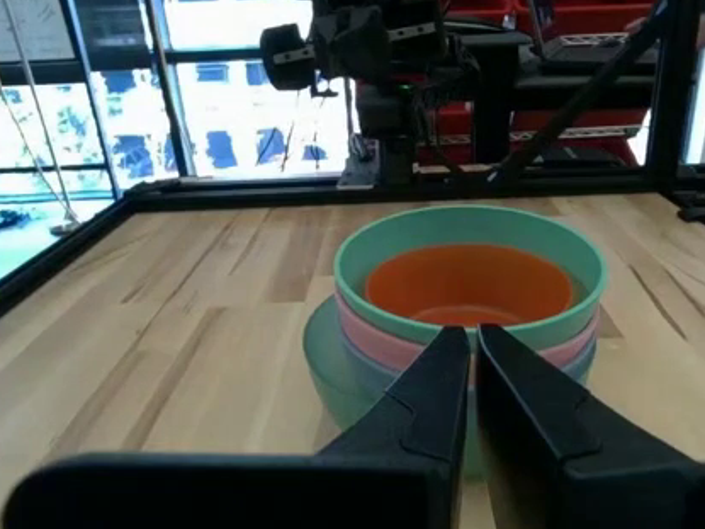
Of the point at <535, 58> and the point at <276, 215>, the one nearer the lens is the point at <276, 215>.
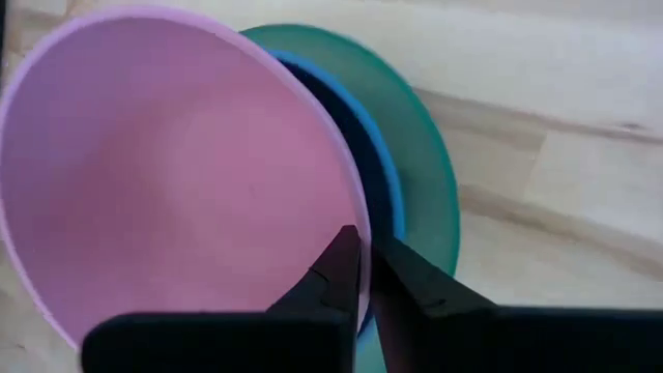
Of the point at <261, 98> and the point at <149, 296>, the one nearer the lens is the point at <261, 98>.
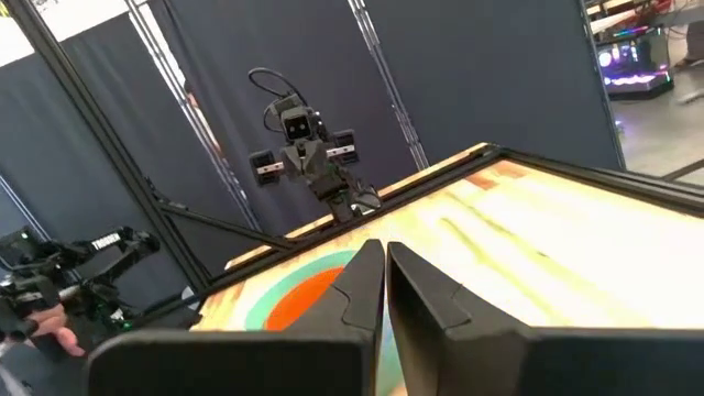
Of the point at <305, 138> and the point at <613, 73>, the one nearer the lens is the point at <305, 138>.
